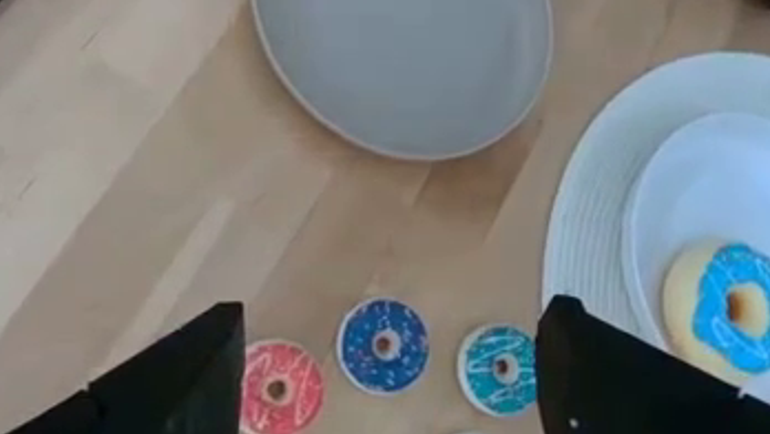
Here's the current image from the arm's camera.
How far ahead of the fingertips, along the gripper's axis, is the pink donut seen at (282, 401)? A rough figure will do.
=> The pink donut seen at (282, 401) is 20 cm ahead.
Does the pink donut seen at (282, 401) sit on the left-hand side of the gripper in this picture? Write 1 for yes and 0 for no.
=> 1
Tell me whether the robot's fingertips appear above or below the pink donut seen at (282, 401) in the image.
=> In the image, the robot's fingertips are above the pink donut seen at (282, 401).
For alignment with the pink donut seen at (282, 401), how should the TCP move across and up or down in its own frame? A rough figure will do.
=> In the tool frame, pointing the fingers straight at the pink donut seen at (282, 401) calls for a shift of 3 cm left and 15 cm down.
